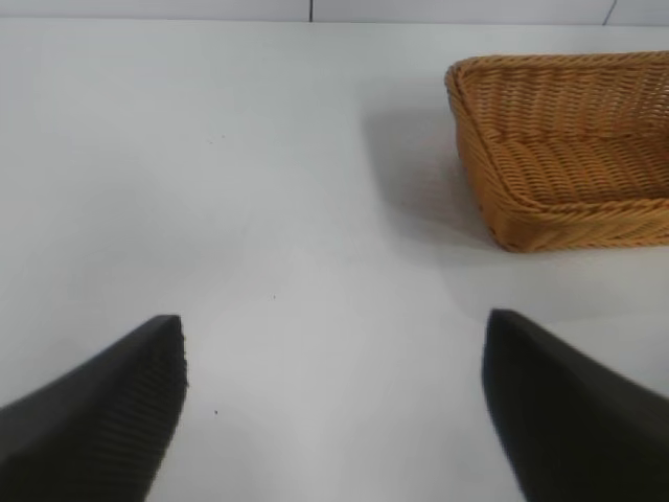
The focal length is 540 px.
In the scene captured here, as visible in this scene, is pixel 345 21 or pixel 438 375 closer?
pixel 438 375

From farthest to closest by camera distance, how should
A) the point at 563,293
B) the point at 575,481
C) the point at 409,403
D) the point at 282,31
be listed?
the point at 282,31 → the point at 563,293 → the point at 409,403 → the point at 575,481

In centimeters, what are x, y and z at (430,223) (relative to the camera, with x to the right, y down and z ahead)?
(8.1, -0.9, 48.9)

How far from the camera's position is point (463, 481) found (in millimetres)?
355

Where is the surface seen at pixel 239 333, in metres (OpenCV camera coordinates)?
(-0.076, 0.075, 0.405)

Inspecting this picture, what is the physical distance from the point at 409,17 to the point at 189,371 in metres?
0.54

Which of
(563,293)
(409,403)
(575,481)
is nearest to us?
(575,481)

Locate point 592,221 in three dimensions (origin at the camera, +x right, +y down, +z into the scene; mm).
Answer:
(191, -9, 414)

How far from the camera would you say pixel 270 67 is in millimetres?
627

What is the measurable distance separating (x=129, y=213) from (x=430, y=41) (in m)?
0.44

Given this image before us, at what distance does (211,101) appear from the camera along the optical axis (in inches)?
22.71

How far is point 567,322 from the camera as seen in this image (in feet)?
1.42

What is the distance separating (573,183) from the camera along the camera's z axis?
52.1 cm

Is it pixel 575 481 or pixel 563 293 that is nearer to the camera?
pixel 575 481

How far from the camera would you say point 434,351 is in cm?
40.7

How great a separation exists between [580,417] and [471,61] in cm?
47.2

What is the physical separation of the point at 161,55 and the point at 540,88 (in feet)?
1.36

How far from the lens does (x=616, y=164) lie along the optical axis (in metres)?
0.55

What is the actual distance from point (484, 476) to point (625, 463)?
32.1cm

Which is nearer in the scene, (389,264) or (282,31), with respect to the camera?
(389,264)

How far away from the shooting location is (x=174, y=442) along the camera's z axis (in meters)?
0.36

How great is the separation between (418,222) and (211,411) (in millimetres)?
238

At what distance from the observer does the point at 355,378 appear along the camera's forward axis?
0.39 meters
